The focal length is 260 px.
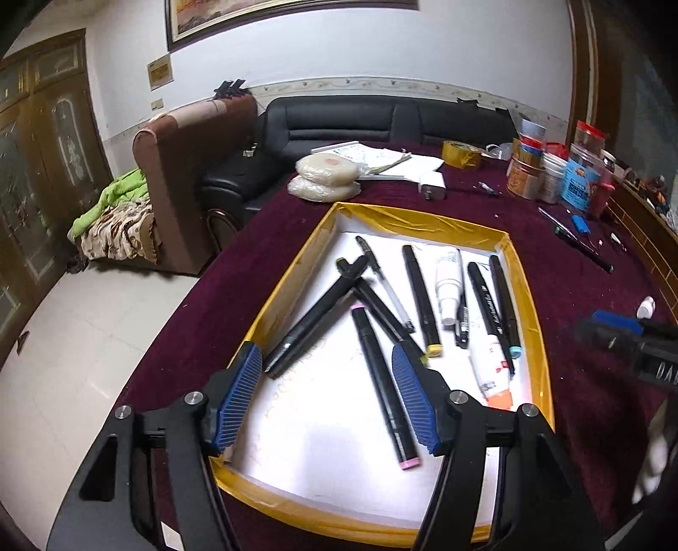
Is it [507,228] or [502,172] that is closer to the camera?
[507,228]

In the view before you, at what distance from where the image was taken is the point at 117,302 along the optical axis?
50.90 inches

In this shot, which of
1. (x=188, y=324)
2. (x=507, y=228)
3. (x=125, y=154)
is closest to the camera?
(x=188, y=324)

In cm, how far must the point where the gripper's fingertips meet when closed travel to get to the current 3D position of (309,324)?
8.1

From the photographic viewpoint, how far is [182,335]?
0.730 ft

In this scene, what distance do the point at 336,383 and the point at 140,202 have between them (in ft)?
6.144

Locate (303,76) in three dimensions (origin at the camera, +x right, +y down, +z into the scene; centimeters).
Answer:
(-15.6, -135.5, 136.2)

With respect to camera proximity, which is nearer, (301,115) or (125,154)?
(301,115)

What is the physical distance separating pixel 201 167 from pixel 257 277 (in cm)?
121.8

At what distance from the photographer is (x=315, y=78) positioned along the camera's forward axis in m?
1.361

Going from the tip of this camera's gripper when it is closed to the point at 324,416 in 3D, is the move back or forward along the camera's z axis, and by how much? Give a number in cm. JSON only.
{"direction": "forward", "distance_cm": 3.8}

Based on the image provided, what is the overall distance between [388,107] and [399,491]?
63.74 inches

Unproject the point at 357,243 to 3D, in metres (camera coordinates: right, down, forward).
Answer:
(0.037, -0.043, 0.314)

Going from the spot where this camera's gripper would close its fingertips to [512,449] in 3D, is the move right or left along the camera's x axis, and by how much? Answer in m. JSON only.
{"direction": "right", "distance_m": 0.058}

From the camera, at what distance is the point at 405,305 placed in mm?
240

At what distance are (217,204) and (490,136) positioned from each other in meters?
1.613

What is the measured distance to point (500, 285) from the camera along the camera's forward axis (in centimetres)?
23.8

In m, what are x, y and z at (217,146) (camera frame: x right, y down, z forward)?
(-0.610, -0.739, 1.241)

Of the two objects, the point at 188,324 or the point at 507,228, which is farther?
the point at 507,228

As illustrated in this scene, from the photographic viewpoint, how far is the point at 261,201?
3.970 feet

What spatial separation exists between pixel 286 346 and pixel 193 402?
12.9cm

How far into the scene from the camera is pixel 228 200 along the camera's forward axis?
1.191 meters

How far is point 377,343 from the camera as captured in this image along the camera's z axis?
20.1 cm

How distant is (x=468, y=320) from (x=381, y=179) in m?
0.345

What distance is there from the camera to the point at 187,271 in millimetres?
1369

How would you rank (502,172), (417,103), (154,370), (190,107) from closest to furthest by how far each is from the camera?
1. (154,370)
2. (502,172)
3. (190,107)
4. (417,103)

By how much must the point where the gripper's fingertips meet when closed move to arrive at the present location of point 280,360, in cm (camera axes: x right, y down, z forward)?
(-3.5, 2.8, 6.1)
